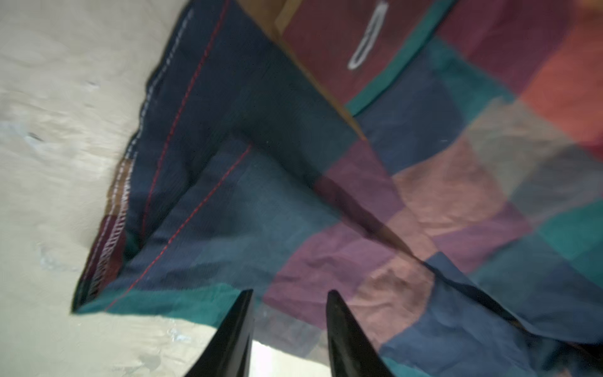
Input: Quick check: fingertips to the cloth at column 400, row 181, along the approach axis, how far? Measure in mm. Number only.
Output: 43
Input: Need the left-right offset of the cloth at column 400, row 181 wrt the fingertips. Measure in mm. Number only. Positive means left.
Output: -63
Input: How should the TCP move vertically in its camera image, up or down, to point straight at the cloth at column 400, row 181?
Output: up
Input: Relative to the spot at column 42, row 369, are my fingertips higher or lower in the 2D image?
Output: higher
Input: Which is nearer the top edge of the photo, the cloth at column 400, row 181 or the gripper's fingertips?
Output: the cloth at column 400, row 181
